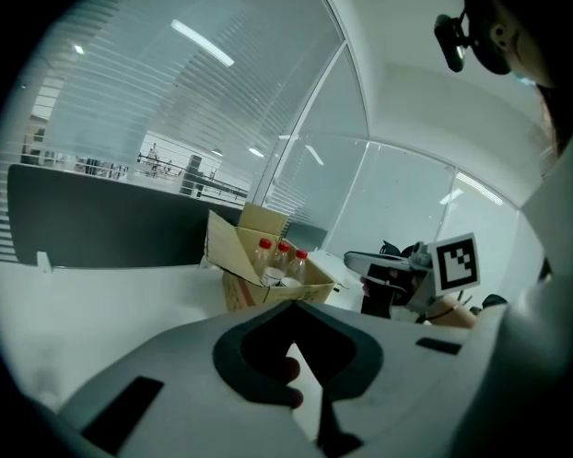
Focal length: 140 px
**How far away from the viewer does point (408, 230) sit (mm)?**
1247 mm

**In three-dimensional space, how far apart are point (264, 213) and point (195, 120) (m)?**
0.384 m

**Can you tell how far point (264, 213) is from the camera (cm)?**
48.2 cm

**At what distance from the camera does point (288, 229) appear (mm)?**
862 mm

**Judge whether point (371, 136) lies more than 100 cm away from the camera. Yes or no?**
Yes

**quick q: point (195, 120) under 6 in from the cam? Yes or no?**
No

